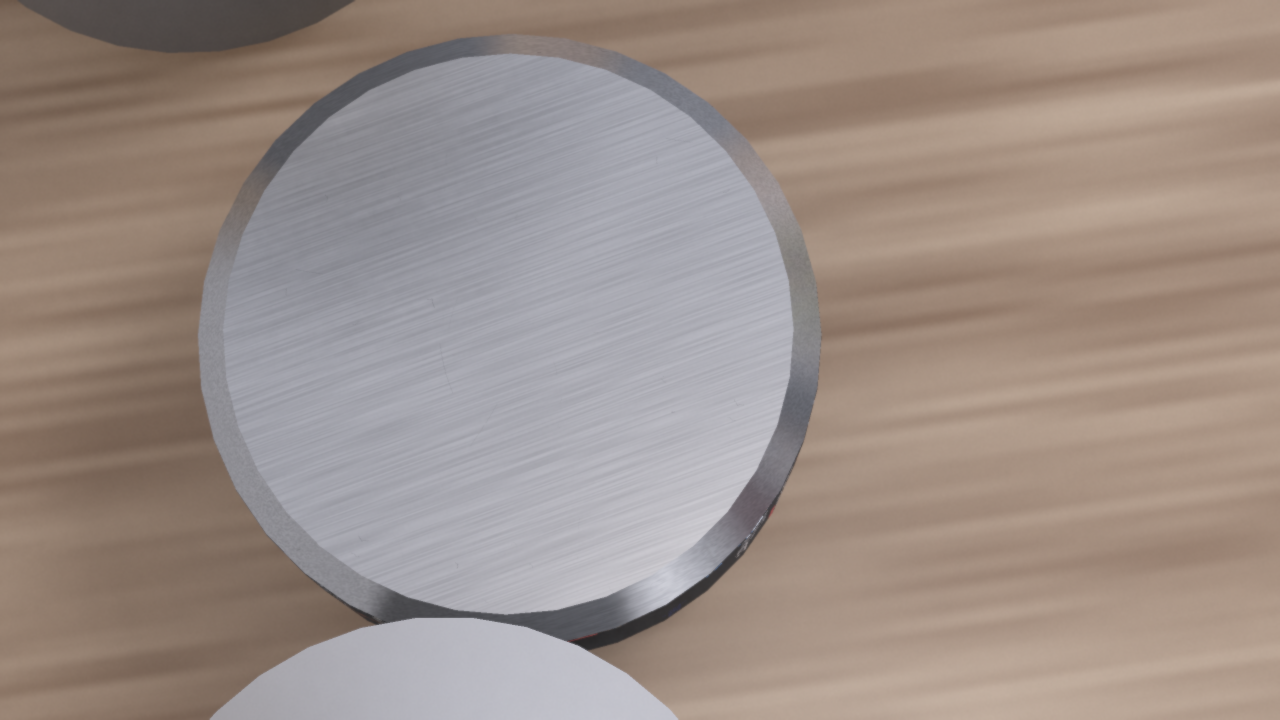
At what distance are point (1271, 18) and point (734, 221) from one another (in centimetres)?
9.8

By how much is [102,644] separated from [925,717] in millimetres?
119

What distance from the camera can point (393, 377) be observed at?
37.6 centimetres

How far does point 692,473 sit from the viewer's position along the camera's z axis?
0.374 meters

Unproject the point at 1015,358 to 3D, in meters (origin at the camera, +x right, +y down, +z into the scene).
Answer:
(0.055, 0.000, 0.412)

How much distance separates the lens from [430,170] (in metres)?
0.381

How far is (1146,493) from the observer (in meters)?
0.409

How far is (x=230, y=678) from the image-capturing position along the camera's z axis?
1.326 feet

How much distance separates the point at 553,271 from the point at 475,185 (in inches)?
0.63

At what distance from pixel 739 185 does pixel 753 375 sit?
0.026m

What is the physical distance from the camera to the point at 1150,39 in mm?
421

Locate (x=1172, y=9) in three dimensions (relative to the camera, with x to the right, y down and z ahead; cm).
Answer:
(8.0, -5.3, 42.2)

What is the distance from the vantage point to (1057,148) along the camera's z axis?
1.371 feet

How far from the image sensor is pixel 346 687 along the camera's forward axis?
0.291 m

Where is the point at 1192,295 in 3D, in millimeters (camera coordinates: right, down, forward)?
(82, -10, 414)

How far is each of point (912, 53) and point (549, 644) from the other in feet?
0.499

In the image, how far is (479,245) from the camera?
379 mm

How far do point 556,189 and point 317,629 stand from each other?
7.6cm
